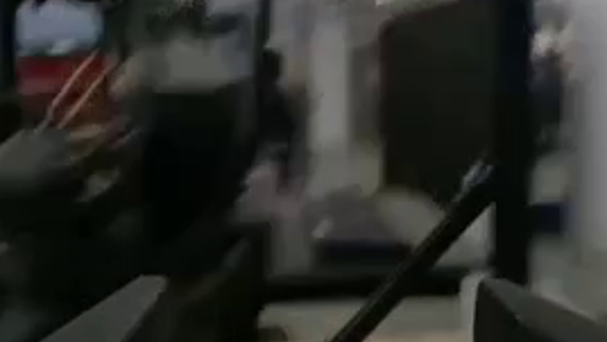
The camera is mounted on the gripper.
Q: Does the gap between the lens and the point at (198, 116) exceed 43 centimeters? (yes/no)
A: no
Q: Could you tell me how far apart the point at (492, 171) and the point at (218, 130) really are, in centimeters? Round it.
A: ~47 centimeters
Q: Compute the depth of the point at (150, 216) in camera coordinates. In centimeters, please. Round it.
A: ~33 centimeters
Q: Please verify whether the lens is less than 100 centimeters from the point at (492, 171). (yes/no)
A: yes
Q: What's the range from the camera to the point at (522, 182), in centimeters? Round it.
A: ~76 centimeters
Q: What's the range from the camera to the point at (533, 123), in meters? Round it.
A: ~0.76 meters
